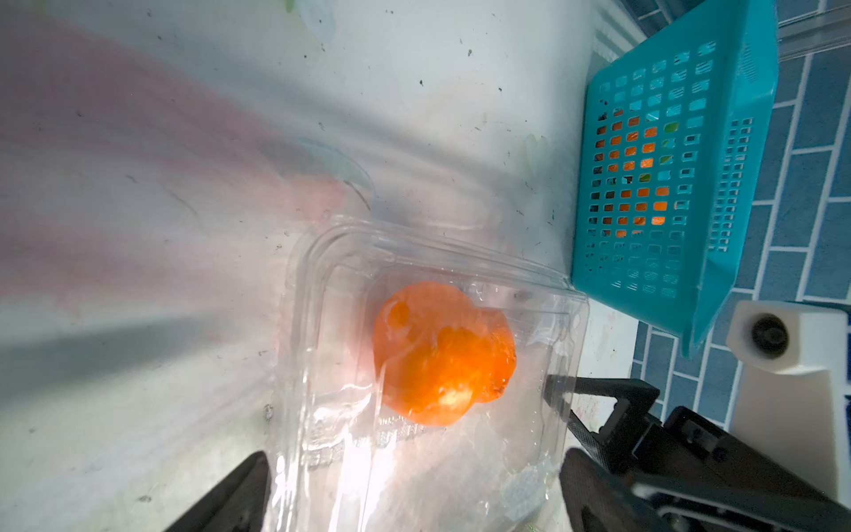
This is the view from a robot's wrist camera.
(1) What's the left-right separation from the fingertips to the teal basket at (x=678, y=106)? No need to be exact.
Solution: I'd say 0.20 m right.
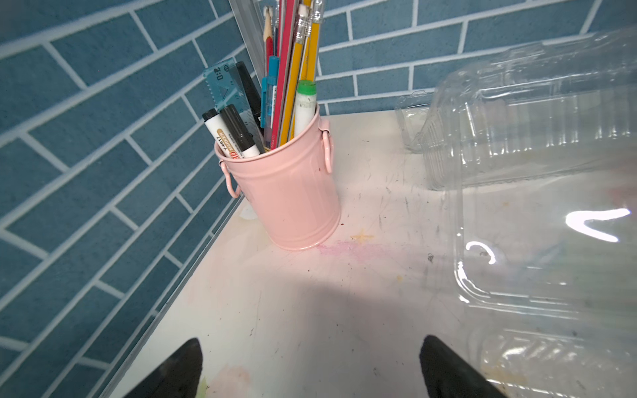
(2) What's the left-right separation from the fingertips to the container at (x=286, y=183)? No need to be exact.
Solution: I'd say 0.02 m left.
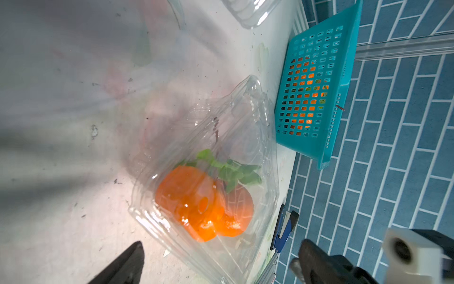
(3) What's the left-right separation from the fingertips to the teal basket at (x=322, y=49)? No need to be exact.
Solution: I'd say 0.17 m right.
